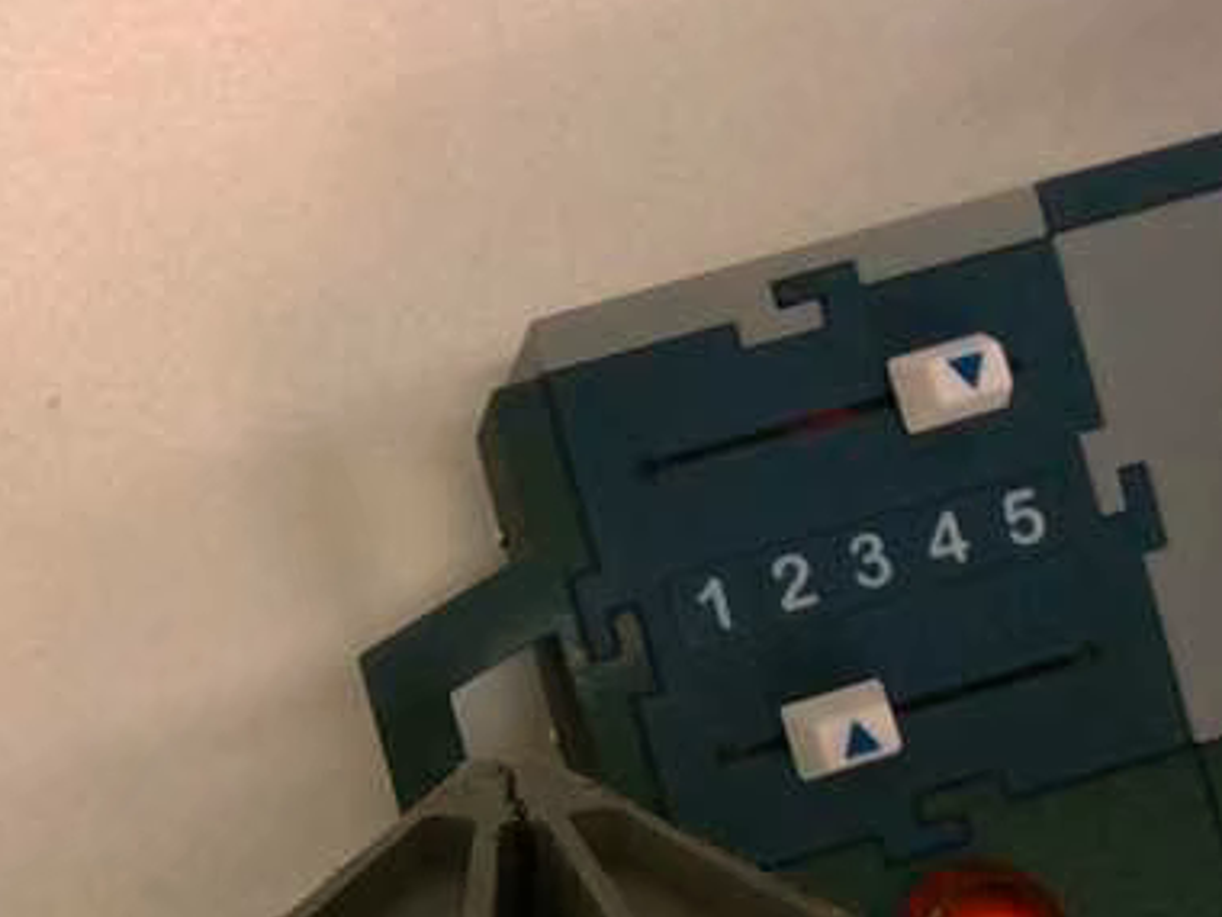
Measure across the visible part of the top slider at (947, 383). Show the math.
Real size ≈ 2.0 cm
Endpoints: (894, 401), (1007, 364)
Apparent size = √((1007 − 894)² + (401 − 364)²) = 119 px
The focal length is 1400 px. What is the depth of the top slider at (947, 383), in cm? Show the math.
Distance from the camera = focal length × real size / apparent size = 1400 × 2.0 / 119 = 23.5 cm
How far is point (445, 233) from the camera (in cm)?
34.6
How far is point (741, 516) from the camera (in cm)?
25.8
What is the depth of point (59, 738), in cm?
34.4
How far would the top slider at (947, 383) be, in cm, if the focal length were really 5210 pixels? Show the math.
Distance from the camera = focal length × real size / apparent size = 5210 × 2.0 / 119 = 87.6 cm
